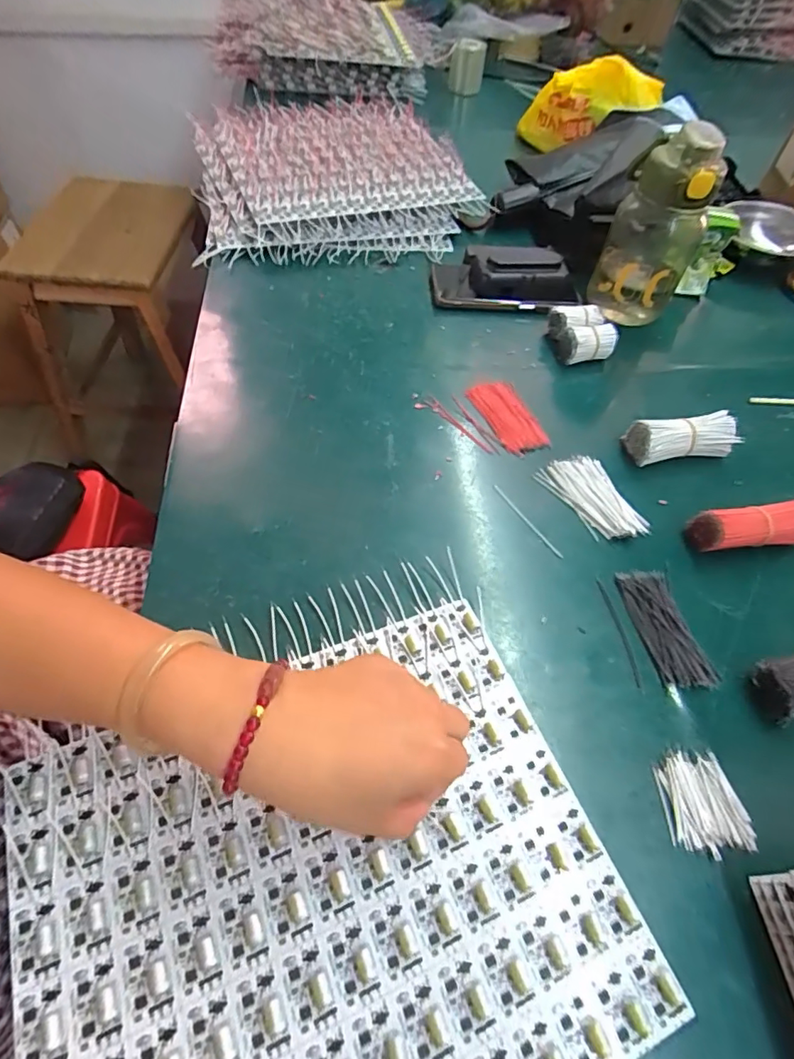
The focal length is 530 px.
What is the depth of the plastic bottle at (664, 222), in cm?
52.4
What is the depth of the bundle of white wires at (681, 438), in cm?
46.3
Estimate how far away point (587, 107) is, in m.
0.705
